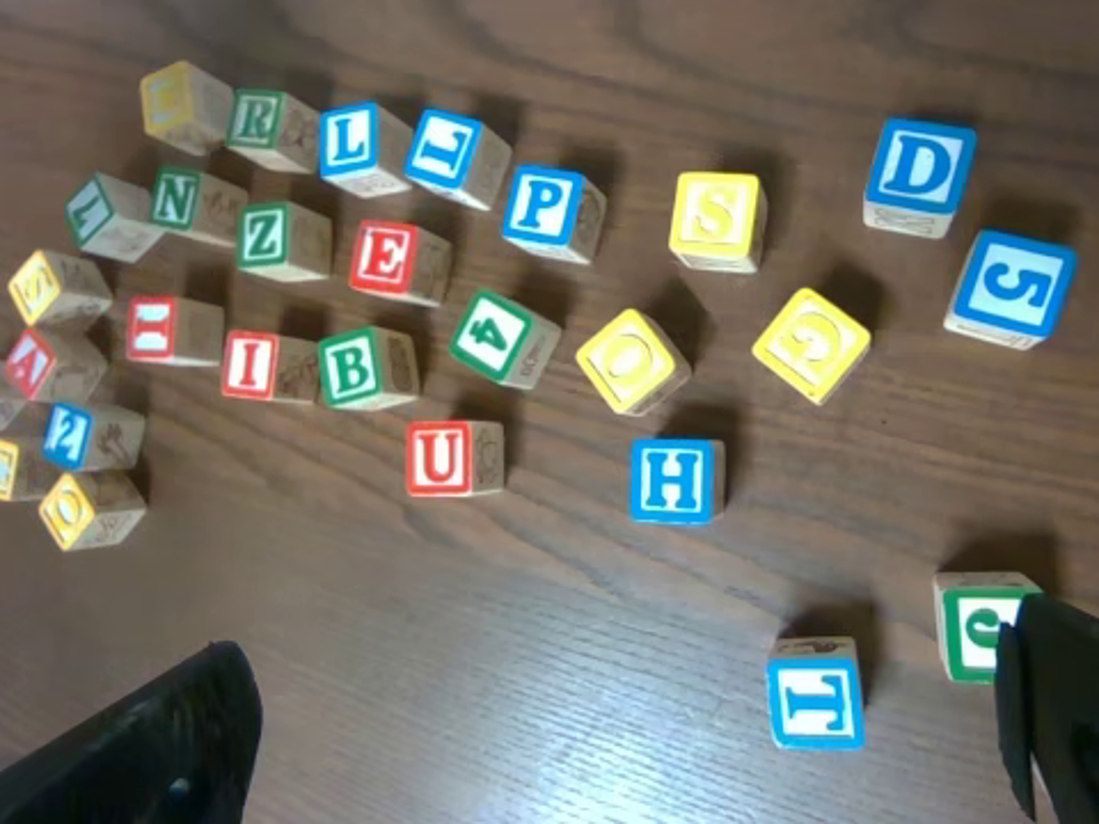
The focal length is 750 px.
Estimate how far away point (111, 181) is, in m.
0.381
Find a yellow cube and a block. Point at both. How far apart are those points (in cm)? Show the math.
Yellow cube: at (813, 342), depth ≈ 25.8 cm
Block: at (926, 149), depth ≈ 25.0 cm
Offset in the image plane ≈ 7.4 cm
Depth offset = 25.8 - 25.0 = 0.8 cm
Distance = √(offset in the image plane² + depth offset²) = √(7.4² + 0.8²) = 7.4 cm
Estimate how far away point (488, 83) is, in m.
0.340
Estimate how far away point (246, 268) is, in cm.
34.3
